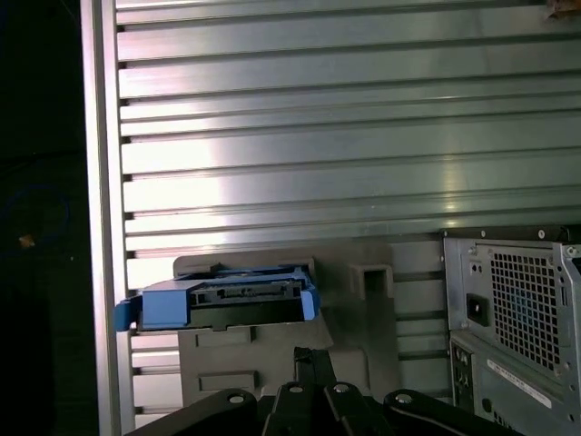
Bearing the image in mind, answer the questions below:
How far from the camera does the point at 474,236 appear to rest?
0.298 meters

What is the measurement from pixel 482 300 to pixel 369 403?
24.9 centimetres

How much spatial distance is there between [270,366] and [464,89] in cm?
34.5

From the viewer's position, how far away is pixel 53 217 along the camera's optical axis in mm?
1177

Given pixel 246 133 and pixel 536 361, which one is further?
pixel 246 133

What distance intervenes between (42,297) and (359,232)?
1219 millimetres

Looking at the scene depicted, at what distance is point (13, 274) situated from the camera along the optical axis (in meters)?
1.172

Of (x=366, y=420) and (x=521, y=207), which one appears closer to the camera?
(x=366, y=420)

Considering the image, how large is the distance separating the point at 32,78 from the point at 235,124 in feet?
4.013

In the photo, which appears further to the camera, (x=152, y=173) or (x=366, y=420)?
(x=152, y=173)

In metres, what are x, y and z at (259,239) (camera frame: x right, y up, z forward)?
(-0.032, -0.017, 0.367)

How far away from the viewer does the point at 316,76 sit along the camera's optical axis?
371 mm

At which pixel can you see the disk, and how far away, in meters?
[231, 304], 0.212 meters

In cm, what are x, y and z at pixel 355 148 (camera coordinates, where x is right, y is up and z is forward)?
(6.6, 7.6, 36.9)

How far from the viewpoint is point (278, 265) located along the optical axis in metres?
0.341

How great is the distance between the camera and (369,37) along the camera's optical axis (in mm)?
371

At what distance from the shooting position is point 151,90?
0.373 meters

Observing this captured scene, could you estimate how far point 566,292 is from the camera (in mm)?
196
